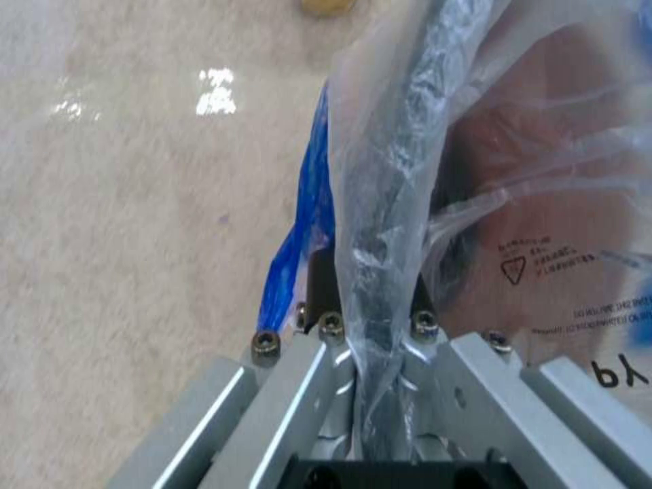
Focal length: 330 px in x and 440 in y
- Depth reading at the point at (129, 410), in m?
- Around 0.436 m.
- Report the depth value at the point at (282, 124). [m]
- Around 0.455 m.
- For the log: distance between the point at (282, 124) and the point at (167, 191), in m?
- Around 0.168 m.
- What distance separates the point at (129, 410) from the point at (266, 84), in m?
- Around 0.379 m.
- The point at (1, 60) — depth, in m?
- Around 0.413 m.
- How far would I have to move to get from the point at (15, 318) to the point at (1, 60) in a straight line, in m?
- Around 0.246 m.
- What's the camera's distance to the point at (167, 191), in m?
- Around 0.438 m.
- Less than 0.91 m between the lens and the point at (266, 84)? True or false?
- True.
